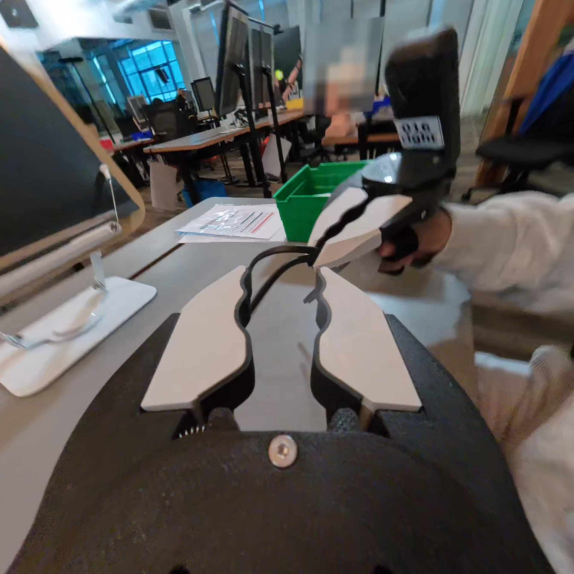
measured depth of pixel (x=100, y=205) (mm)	344
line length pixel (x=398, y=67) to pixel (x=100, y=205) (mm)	388
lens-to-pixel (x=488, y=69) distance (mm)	4203
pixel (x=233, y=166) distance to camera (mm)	4557
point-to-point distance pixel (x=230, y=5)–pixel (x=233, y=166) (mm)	4120
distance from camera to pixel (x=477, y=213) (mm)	242
